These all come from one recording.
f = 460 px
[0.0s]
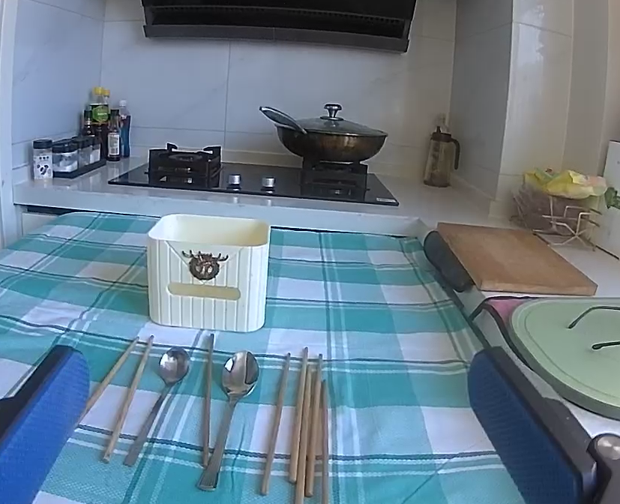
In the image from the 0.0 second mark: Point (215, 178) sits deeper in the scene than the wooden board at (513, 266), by 2 feet.
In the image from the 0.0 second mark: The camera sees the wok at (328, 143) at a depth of 4 feet.
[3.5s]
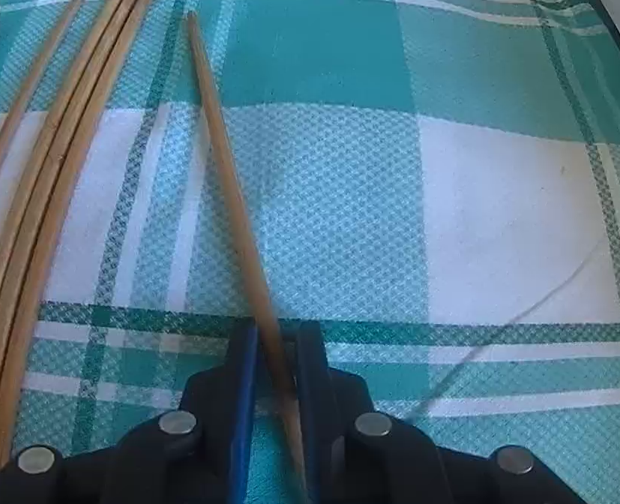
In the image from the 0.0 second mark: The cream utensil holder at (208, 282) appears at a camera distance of 2 feet.
